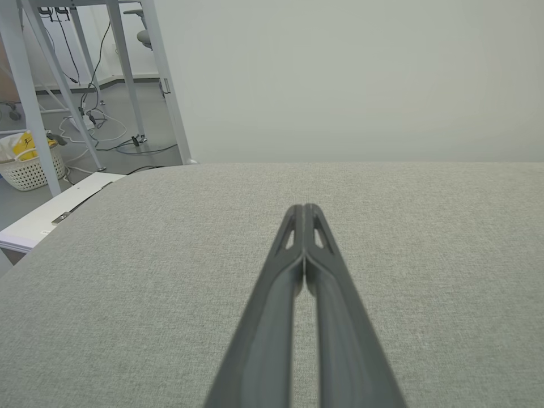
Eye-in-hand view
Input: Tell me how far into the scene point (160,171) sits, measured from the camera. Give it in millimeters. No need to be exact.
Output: 501 millimeters
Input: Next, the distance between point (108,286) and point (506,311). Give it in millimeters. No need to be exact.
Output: 363 millimeters
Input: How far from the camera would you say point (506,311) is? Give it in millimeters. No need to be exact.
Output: 213 millimeters
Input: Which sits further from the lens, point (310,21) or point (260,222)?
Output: Point (310,21)
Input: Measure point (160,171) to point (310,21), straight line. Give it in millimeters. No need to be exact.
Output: 418 millimeters
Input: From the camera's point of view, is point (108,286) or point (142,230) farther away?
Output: Point (142,230)
